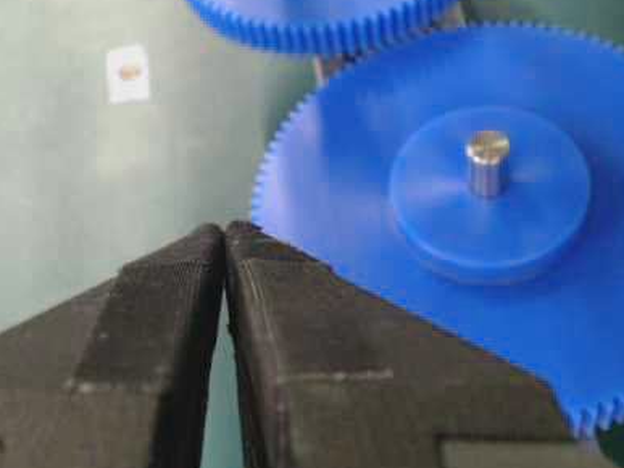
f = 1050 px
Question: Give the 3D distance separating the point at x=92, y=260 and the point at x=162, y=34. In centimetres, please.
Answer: 11.0

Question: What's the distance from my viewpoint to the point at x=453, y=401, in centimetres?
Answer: 8.2

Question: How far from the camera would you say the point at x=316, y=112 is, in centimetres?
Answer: 33.8

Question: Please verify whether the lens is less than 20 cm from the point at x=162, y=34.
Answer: No.

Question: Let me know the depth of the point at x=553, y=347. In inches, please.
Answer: 11.5

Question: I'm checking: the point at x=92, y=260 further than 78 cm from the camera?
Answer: No.

